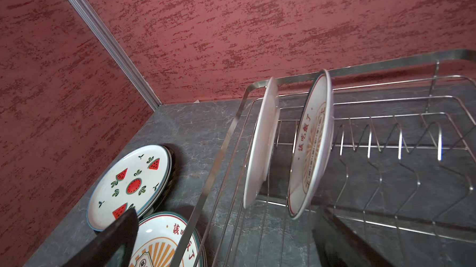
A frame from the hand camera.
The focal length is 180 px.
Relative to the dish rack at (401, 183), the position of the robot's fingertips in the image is lower.
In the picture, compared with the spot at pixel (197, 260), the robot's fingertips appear higher.
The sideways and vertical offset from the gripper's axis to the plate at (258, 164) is 4.2 cm right and 4.6 cm down.
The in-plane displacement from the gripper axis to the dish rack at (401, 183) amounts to 24.9 cm right and 10.1 cm down.
